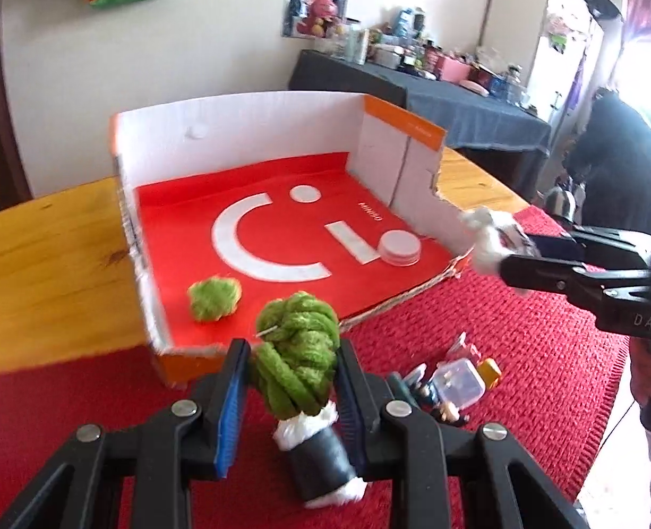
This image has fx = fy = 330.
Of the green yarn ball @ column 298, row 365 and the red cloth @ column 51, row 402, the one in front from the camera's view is the green yarn ball.
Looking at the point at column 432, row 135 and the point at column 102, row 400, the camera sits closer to the point at column 102, row 400.
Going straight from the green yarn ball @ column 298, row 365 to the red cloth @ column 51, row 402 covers 17 cm.
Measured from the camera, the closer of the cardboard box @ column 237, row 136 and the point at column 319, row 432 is the point at column 319, row 432.
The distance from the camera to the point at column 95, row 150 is 102 cm.
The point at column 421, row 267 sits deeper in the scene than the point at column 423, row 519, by 25 cm.
